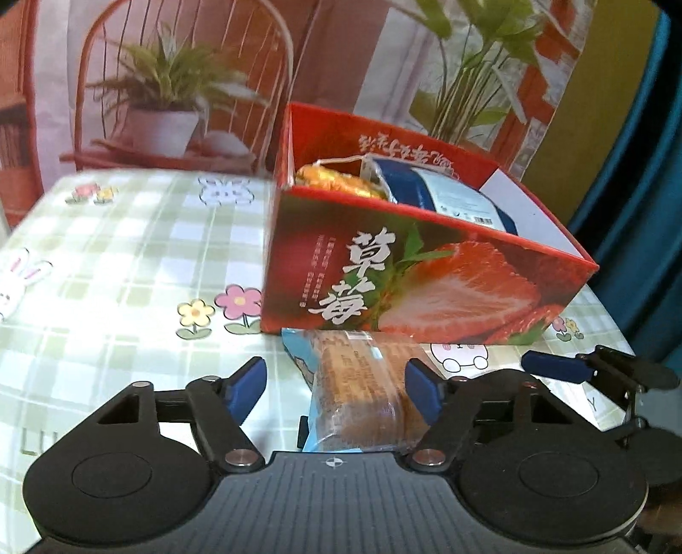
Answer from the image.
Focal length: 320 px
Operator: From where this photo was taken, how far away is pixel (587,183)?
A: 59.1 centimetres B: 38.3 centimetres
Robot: A
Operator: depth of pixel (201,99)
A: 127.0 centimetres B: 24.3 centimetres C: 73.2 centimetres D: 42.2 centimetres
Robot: D
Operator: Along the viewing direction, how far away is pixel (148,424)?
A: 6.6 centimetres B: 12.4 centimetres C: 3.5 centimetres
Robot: A
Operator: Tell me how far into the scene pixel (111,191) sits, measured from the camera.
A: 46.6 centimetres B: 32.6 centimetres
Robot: B
